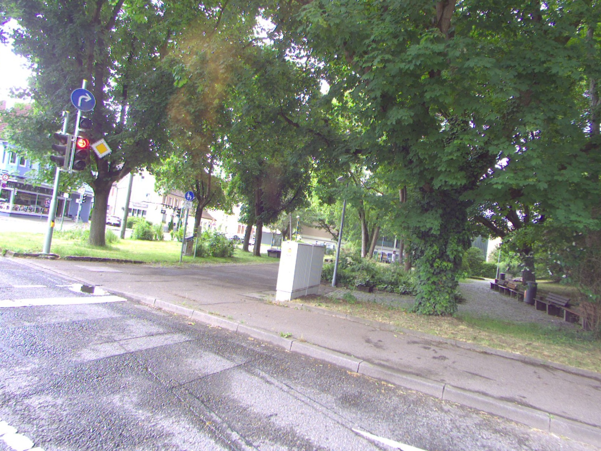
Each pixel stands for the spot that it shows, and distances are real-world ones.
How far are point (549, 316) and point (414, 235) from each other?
867cm

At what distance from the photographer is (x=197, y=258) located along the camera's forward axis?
18224 millimetres

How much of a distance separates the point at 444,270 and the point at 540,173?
3209 mm

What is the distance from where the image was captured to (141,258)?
14.7 m

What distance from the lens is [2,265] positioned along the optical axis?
883cm

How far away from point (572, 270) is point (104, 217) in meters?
16.4

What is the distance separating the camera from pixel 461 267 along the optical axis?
27.6 ft

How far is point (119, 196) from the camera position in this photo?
60182 mm

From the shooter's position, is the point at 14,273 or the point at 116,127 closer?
the point at 14,273

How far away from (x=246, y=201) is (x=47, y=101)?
1748 cm

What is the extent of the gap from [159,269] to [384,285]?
872cm

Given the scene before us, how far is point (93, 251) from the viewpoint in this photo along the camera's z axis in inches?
561

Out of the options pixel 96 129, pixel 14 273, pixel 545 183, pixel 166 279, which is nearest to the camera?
pixel 545 183

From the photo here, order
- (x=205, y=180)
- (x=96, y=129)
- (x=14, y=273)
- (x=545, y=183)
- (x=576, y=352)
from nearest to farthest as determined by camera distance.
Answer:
(x=545, y=183) → (x=576, y=352) → (x=14, y=273) → (x=96, y=129) → (x=205, y=180)

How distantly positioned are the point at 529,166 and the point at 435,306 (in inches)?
143

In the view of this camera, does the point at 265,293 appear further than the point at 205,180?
No

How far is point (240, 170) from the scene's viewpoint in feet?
71.9

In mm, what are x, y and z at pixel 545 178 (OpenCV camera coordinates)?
(3877, -717, 5720)

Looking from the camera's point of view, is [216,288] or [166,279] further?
[166,279]

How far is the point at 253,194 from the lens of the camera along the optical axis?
27.5 meters

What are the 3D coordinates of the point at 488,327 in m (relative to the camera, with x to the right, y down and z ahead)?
(4.26, 2.23, 8.20)

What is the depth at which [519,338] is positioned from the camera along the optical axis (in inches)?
296

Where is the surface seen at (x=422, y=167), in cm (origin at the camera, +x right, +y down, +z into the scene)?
(228, -103, 683)
